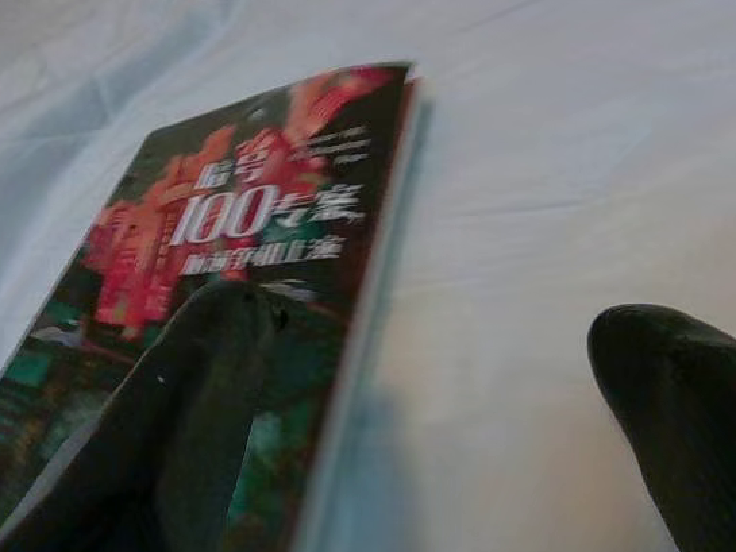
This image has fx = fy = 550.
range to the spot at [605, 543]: 94 mm
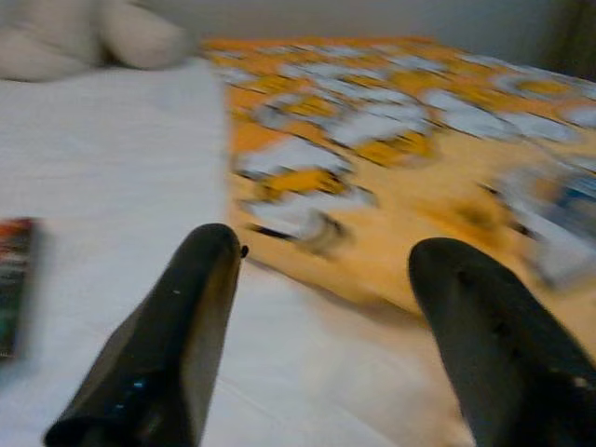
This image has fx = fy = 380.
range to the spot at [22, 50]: 875 mm
